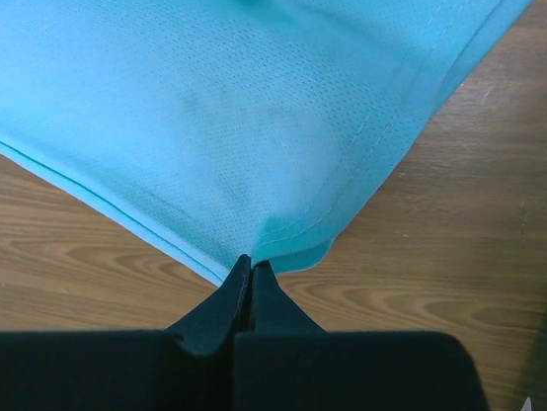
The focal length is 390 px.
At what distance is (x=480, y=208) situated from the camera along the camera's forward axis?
0.16m

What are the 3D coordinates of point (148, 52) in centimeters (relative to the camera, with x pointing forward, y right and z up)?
(14.1, -4.6, 5.6)

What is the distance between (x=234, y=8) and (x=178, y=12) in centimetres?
2.0

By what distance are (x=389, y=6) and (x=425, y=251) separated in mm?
106

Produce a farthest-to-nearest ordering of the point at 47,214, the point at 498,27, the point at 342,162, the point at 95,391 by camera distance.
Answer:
the point at 47,214
the point at 342,162
the point at 498,27
the point at 95,391

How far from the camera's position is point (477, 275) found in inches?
7.00

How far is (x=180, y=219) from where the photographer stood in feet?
0.57

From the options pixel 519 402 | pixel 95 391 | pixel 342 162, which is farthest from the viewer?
pixel 519 402

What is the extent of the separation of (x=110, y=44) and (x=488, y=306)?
0.20 meters

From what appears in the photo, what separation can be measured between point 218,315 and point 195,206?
89mm

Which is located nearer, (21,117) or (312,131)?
(312,131)

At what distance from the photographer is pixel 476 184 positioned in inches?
5.97

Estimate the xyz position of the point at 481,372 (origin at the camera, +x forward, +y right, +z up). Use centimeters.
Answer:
(21.8, 11.8, -9.5)

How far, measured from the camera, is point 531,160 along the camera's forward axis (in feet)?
0.46

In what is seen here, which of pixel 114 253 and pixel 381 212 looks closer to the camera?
pixel 381 212

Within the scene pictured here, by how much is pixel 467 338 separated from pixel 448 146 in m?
0.12

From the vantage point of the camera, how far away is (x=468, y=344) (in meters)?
0.21

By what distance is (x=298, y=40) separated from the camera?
0.12 metres

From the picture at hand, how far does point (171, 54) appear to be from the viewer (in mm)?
139

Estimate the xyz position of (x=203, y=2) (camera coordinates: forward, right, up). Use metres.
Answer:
(0.127, -0.023, 0.067)

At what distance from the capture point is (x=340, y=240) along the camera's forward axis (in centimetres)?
18.5

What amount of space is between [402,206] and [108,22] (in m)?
0.14

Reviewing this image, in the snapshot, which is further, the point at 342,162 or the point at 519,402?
the point at 519,402
